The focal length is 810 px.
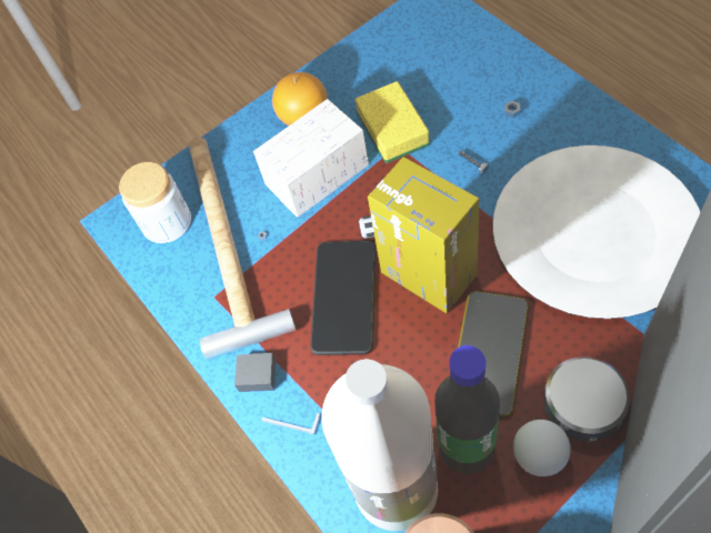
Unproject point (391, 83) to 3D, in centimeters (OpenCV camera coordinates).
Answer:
(4.9, -24.7, 109.3)

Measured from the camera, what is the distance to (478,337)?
92.2 cm

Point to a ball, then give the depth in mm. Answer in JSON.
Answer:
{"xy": [541, 448], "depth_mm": 804}

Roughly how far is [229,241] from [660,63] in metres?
1.32

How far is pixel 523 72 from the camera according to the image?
3.667 ft

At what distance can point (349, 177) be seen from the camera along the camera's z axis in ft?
3.47

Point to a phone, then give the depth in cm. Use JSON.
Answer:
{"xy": [343, 299], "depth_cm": 96.6}

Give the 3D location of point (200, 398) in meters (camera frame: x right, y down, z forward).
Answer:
(-0.310, 0.263, 1.612)

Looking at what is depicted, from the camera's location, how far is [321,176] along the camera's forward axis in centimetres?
101.4

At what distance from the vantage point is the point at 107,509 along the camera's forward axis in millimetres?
1521

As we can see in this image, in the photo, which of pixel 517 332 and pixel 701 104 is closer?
pixel 517 332

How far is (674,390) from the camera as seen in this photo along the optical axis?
24.16 inches

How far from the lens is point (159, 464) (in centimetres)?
155.3

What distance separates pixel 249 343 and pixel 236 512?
66.5 cm

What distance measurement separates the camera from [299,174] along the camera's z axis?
98.2cm

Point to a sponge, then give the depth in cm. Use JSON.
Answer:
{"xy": [392, 122], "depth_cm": 106.0}

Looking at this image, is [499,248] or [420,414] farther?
[499,248]

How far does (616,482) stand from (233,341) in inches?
17.42

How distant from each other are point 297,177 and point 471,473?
40.1 centimetres

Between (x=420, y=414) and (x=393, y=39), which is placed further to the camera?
(x=393, y=39)
